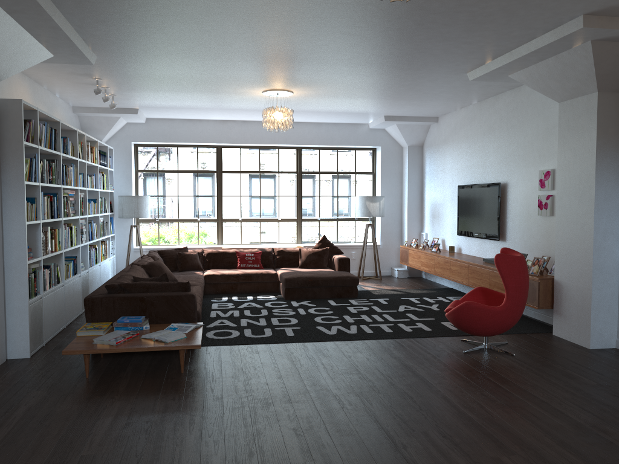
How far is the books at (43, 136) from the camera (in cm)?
566.4
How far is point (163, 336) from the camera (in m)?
4.723
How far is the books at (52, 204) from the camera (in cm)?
610.8
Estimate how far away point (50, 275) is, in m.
5.970
